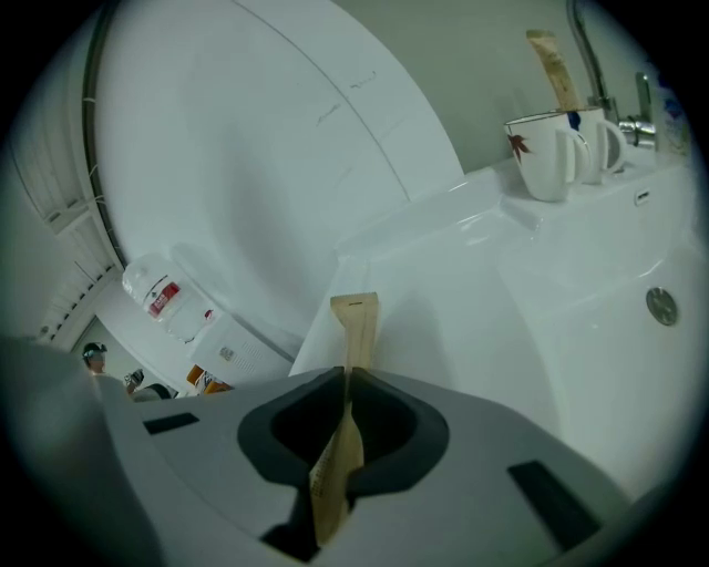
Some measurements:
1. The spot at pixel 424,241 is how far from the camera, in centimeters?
23.7
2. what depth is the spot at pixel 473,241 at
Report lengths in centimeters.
17.6
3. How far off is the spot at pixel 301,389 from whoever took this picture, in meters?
0.077
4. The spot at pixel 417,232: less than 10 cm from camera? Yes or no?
no
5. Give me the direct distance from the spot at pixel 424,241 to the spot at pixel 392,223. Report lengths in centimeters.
5.8
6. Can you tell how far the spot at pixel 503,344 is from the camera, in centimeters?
8.9
